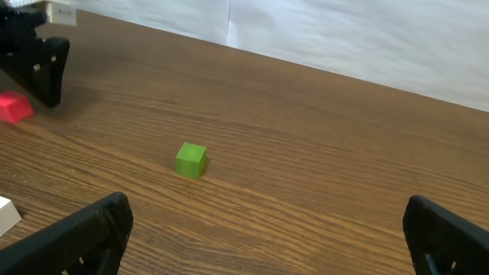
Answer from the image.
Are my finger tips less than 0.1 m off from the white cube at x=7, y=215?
No.
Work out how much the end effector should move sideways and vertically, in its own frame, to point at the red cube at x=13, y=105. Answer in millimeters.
305 mm left / 62 mm down.
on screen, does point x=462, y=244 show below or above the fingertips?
Below.
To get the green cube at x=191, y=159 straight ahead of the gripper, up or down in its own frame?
Down.
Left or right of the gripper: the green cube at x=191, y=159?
Left.
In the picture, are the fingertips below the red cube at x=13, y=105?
Yes.
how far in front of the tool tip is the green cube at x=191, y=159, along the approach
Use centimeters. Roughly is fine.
About 18 cm.
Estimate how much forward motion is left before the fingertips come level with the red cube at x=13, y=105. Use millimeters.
About 222 mm.
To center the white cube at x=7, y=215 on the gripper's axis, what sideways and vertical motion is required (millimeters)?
214 mm left / 100 mm down.
